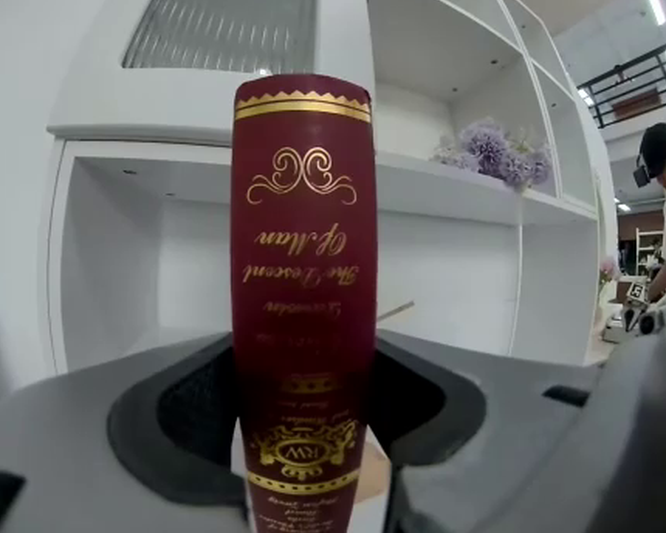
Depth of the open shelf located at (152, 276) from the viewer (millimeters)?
The open shelf located at (152, 276) sits 329 mm from the camera.

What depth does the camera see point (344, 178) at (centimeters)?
In camera coordinates, point (344, 178) has a depth of 6.7 cm.

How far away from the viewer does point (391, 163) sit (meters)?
The range from the camera to point (391, 163) is 0.207 m.

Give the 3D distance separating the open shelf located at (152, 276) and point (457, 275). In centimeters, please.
distance from the open shelf located at (152, 276) to point (457, 275) is roughly 66.3 cm

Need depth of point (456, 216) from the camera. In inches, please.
The camera sees point (456, 216) at a depth of 20.5 in.

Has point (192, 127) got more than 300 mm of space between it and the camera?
No.

